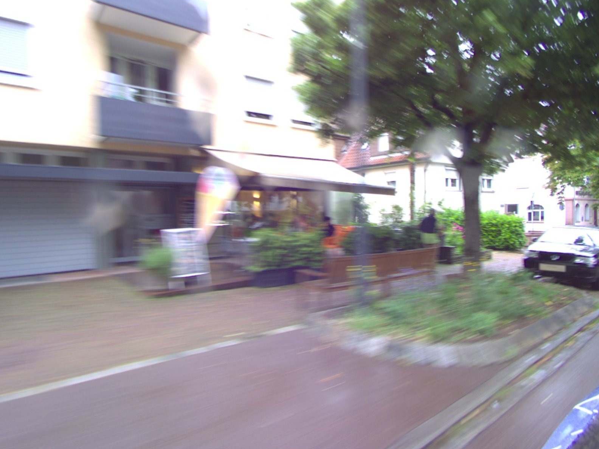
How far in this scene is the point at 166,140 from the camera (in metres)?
9.46

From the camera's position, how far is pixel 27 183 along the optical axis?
27.3ft

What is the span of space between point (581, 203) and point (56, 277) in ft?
142

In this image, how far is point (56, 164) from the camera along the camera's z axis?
929 centimetres

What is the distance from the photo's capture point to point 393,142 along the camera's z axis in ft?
34.2

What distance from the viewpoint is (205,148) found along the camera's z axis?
10722 millimetres

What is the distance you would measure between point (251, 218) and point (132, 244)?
19.2 feet

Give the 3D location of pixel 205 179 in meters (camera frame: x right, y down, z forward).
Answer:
(-1.88, -0.86, 7.42)

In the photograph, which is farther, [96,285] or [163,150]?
[163,150]

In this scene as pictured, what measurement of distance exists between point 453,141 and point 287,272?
5166 mm

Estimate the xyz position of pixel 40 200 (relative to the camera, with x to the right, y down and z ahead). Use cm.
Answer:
(-605, -53, 854)

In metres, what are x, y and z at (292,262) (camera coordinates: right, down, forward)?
(-0.15, 0.78, 8.08)

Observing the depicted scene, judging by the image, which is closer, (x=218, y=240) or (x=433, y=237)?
(x=433, y=237)

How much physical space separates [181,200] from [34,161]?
364 centimetres

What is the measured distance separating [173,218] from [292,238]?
461 centimetres

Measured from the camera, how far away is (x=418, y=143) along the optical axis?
9.80m

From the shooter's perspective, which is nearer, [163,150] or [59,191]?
[59,191]

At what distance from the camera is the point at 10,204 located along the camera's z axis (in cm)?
818

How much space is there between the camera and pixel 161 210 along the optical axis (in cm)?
1118

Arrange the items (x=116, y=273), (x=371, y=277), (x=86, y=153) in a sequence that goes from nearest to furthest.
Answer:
(x=371, y=277), (x=116, y=273), (x=86, y=153)

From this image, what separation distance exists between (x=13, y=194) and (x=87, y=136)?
80.4 inches

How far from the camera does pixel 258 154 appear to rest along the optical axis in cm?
1158

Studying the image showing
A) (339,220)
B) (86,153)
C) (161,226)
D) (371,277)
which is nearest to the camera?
(371,277)
